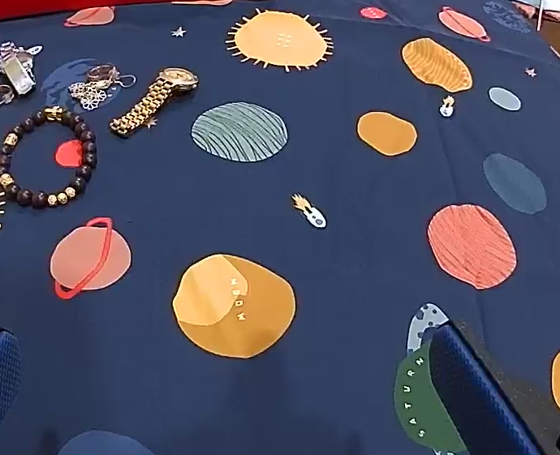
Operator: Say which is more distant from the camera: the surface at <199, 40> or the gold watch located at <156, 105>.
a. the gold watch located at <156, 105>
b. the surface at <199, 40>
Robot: b
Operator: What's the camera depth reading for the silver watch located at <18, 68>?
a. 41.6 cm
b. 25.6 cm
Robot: b
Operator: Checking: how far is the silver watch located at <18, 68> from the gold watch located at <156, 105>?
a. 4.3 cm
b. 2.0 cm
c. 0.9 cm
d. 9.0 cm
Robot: d
